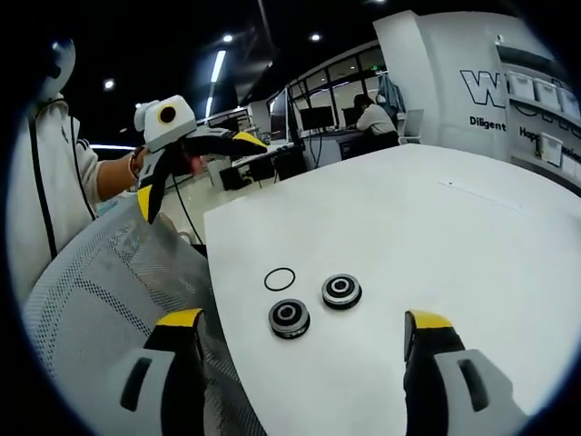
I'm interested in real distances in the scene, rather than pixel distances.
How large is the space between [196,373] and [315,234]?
290 mm

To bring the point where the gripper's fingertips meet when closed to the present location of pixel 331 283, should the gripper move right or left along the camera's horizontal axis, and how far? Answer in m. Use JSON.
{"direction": "right", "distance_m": 0.032}

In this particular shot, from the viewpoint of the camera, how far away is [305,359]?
149 millimetres

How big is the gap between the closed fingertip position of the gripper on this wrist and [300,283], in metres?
0.116

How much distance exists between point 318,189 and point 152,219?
0.447m

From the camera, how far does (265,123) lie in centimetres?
485.8

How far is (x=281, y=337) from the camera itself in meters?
0.173

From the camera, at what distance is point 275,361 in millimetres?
151

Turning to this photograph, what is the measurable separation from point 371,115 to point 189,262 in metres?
2.195

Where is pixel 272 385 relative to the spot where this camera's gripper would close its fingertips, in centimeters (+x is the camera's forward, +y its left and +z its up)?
(0.2, 2.8, -8.5)

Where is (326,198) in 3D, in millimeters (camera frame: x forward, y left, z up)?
(462, -66, 61)

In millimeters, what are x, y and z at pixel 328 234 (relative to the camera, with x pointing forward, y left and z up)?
(327, -50, -19)

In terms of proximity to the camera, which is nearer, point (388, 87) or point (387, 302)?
point (387, 302)

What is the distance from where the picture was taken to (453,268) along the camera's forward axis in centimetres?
18.6

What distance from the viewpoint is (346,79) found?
10.246ft

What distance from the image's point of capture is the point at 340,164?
738 mm

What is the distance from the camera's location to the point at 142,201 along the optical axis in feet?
0.467

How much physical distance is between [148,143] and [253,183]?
3.772m

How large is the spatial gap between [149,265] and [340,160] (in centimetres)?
219.7

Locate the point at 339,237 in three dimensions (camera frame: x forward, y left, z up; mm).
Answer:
(311, -66, -23)

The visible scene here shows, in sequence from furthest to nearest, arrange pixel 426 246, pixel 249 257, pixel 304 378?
1. pixel 249 257
2. pixel 426 246
3. pixel 304 378

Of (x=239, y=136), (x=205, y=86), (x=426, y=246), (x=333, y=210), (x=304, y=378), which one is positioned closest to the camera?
(x=304, y=378)

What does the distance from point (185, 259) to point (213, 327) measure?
0.443 ft

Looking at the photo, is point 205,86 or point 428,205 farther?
point 205,86

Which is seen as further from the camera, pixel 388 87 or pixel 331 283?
pixel 388 87

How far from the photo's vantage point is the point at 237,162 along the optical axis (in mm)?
747

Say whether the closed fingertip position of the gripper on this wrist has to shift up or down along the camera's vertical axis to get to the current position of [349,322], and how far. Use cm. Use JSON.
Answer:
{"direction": "down", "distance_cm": 4.0}
